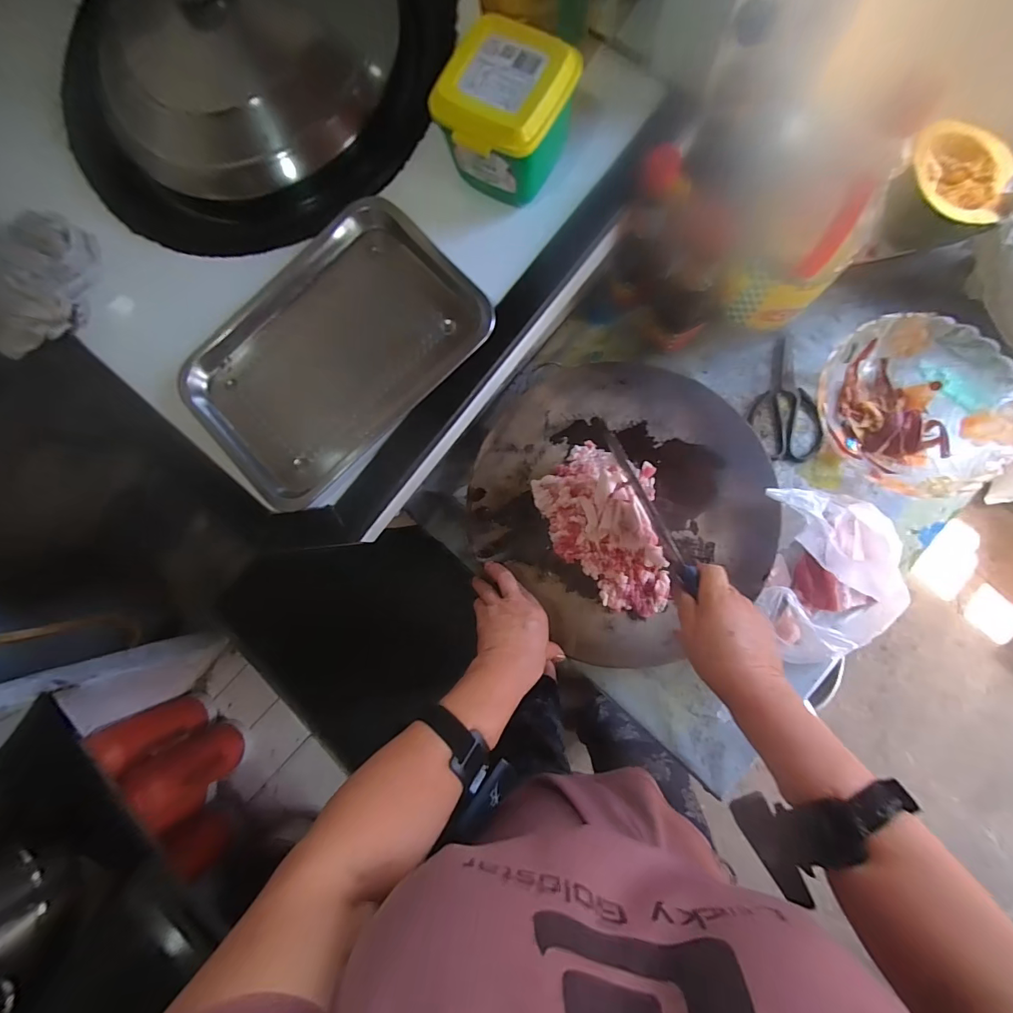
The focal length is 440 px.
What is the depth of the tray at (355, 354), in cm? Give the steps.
Opposite edges: (441, 252), (232, 463)
Real size ≈ 33.0 cm
Size in pixels = √((441 - 232)² + (463 - 252)²) = 297 px
Depth = focal length × real size / size in pixels = 440 × 33.0 / 297 = 48.9 cm
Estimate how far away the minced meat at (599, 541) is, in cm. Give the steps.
Opposite edges: (569, 451), (652, 617)
Real size ≈ 22.1 cm
Size in pixels = √((652 - 569)² + (617 - 451)²) = 186 px
Depth = focal length × real size / size in pixels = 440 × 22.1 / 186 = 52.3 cm
